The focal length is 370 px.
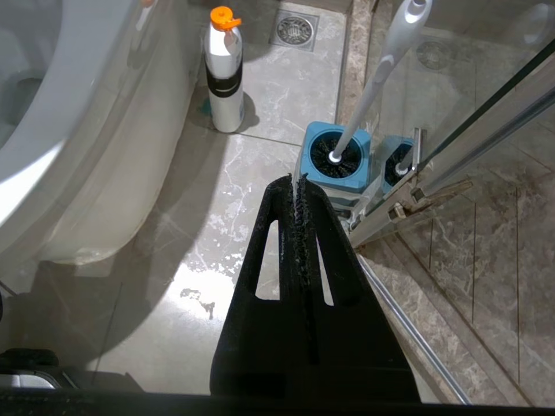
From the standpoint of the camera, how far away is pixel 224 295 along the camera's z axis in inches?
25.82

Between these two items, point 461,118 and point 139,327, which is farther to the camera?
point 139,327

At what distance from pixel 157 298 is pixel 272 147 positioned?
362 mm

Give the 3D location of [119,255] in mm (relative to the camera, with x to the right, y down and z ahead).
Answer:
(-291, 86, 662)

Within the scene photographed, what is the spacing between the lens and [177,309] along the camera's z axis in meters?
0.64

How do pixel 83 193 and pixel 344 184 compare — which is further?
pixel 344 184

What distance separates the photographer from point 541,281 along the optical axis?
2.318 ft

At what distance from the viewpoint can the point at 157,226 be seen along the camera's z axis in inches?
26.88

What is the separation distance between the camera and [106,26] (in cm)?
32.9

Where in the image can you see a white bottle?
(225,75)

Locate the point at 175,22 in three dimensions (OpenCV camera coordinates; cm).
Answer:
(-17.0, -30.5, 60.4)

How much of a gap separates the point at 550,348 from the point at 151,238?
2.394ft

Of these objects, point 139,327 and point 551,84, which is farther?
point 139,327

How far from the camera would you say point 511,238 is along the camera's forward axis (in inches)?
28.52

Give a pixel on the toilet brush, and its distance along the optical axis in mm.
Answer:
(377,81), 399 mm

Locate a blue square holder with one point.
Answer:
[317,173]

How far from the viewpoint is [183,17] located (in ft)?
2.14

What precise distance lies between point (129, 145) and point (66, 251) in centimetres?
18.9

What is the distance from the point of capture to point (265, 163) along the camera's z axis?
742mm

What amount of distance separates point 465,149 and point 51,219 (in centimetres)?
37.3
